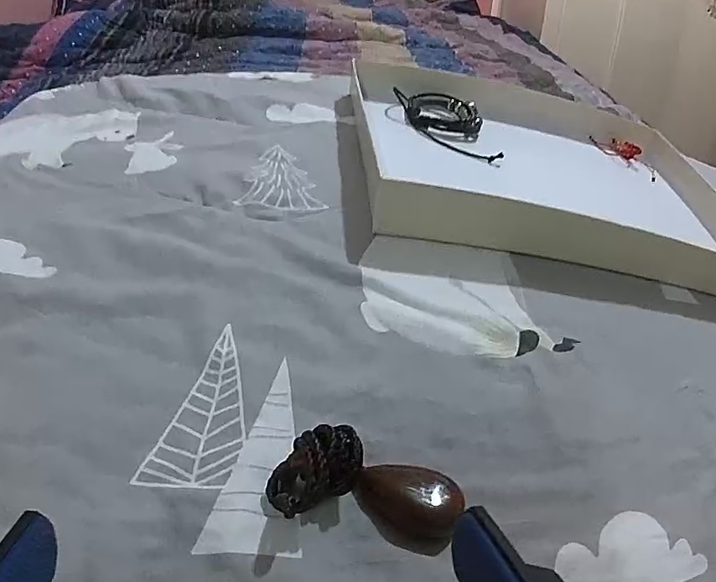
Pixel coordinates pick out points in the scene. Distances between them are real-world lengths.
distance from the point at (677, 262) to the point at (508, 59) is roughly 151.4 centimetres
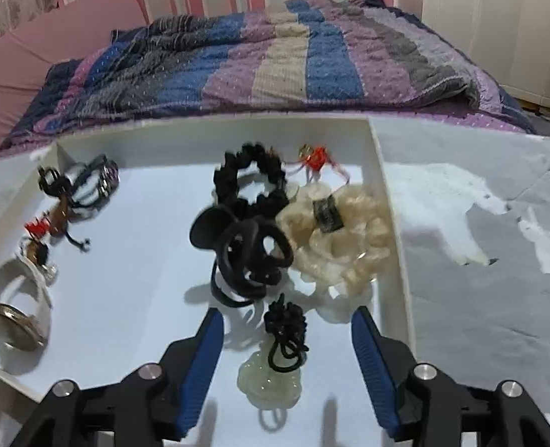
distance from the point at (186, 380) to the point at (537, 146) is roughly 40.2 centimetres
